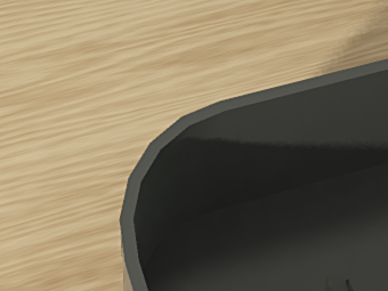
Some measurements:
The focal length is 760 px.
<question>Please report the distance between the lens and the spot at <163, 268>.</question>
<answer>around 28.5 cm</answer>
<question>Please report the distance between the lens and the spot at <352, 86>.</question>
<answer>around 24.3 cm</answer>
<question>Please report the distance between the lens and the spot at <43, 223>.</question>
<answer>around 29.3 cm</answer>
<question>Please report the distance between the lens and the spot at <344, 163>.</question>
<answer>around 29.8 cm</answer>
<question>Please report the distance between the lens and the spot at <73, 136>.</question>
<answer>around 31.3 cm</answer>
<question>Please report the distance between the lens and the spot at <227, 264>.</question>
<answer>around 28.7 cm</answer>
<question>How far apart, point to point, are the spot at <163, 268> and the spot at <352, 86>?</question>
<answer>around 9.8 cm</answer>
